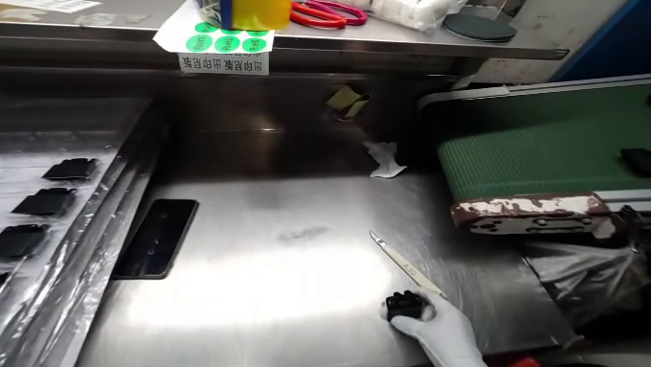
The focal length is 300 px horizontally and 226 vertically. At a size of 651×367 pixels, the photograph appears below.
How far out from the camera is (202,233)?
58.1 centimetres

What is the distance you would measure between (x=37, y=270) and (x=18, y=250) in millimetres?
37

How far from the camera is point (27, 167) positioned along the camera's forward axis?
46.0cm

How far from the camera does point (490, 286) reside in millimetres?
575

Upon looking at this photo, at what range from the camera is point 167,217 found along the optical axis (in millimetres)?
744

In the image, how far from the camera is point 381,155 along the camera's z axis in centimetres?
68.5

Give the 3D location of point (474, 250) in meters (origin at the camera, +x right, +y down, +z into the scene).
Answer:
(0.273, 0.155, 0.609)

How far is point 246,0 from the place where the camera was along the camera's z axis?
0.863 ft

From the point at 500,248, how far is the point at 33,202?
2.427 feet

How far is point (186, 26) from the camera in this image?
0.279 meters

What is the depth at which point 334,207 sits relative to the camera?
2.066ft

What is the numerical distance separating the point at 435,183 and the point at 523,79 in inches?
17.17

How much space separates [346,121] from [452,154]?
0.883ft

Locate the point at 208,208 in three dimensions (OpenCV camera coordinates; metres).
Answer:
(-0.220, 0.056, 0.614)

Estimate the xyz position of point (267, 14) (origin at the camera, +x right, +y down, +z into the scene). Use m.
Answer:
(-0.066, -0.245, 0.289)

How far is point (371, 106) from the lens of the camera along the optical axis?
681 millimetres

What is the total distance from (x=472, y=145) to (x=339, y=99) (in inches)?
11.73

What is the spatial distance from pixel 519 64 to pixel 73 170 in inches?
36.16
